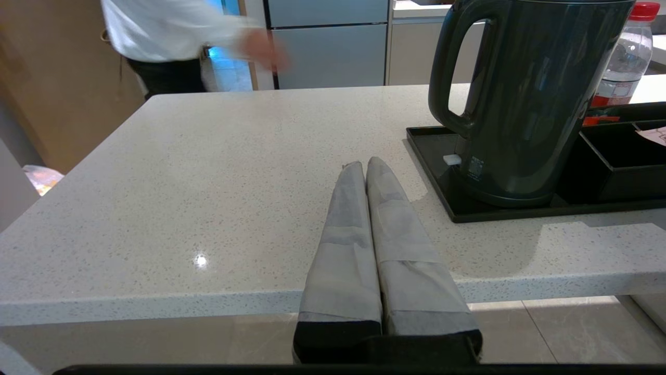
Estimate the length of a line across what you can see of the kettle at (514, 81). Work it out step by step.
Actual span ≈ 18.2 cm
Edge pixels: (436, 48), (584, 111)
Apparent span = √((584 - 436)² + (111 - 48)²) = 161 px
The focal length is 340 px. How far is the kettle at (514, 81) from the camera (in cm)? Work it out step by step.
Distance = focal length · actual span / apparent span = 340 · 18.2 / 161 = 38.4 cm
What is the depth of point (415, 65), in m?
2.116
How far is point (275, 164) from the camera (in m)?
0.550
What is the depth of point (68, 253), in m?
0.395
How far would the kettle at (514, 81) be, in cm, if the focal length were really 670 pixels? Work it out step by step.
Distance = focal length · actual span / apparent span = 670 · 18.2 / 161 = 75.7 cm
